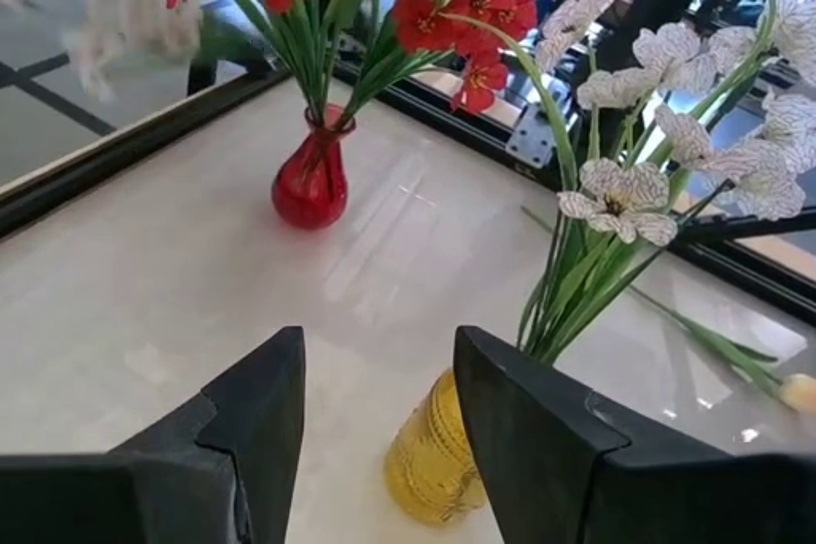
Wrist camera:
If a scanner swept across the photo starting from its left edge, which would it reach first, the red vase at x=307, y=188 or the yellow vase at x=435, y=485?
the red vase
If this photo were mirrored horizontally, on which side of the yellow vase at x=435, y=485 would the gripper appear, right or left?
right
